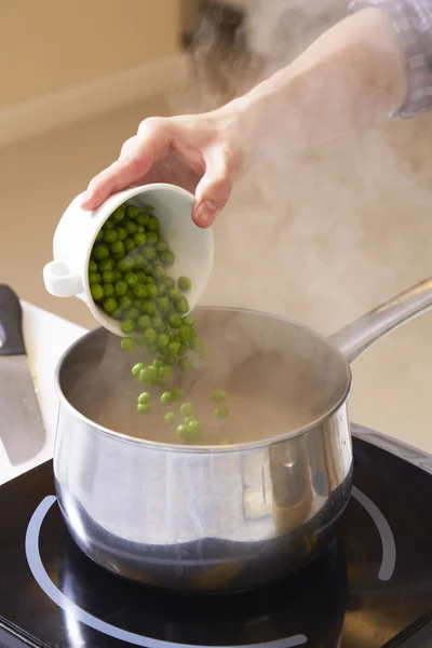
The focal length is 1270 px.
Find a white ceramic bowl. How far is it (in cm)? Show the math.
Location: (91, 223)
Opposite edges: (45, 266), (210, 229)
Apparent size = √((210 - 45)² + (266 - 229)²) = 169 px
Physical size ≈ 11.2 cm
Distance = focal length · physical size / apparent size = 1270 · 11.2 / 169 = 84.2 cm
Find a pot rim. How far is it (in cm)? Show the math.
Location: (207, 448)
Opposite edges: (61, 403), (350, 390)
Apparent size = √((350 - 61)² + (403 - 390)²) = 289 px
Physical size ≈ 16.3 cm
Distance = focal length · physical size / apparent size = 1270 · 16.3 / 289 = 71.6 cm
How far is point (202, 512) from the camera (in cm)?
71.4
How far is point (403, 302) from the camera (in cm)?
80.1
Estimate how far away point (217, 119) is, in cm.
98.0
